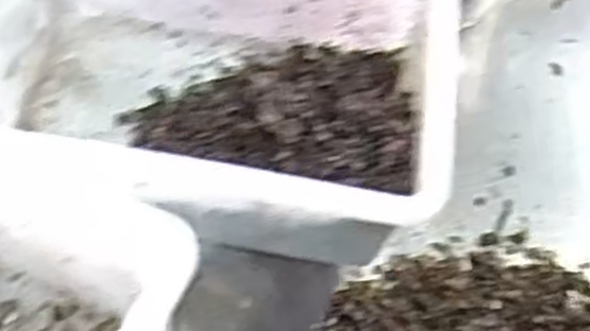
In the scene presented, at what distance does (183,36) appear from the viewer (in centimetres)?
75.7

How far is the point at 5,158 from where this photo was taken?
1.813 feet

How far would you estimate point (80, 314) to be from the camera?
0.580 meters

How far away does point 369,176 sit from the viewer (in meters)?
0.586

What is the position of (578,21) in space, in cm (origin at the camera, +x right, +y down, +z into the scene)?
(34.0, -17.4, 105.0)

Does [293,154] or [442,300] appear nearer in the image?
[293,154]

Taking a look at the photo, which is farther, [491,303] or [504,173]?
[504,173]

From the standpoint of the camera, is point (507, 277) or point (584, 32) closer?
point (507, 277)

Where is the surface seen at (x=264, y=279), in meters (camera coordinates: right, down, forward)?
(-0.024, 0.087, 0.643)

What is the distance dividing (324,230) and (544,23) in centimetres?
60.0

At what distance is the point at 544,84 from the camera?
98.2 cm

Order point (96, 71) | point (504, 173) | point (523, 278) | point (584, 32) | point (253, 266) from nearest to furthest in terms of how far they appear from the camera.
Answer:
point (253, 266) < point (96, 71) < point (523, 278) < point (504, 173) < point (584, 32)

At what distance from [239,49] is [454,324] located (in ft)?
1.026

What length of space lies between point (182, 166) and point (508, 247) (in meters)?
0.402

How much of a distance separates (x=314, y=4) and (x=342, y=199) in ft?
0.814

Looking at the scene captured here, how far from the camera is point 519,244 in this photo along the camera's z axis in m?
0.840

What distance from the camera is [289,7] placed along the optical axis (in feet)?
2.441

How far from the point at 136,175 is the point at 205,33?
0.242 m

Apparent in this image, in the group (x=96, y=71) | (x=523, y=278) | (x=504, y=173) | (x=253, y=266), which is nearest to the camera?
(x=253, y=266)

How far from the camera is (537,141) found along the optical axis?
37.10 inches

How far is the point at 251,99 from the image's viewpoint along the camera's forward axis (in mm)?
662

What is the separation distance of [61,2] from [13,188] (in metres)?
0.257

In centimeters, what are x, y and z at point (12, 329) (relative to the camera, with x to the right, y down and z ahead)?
(-19.6, 11.4, 57.5)
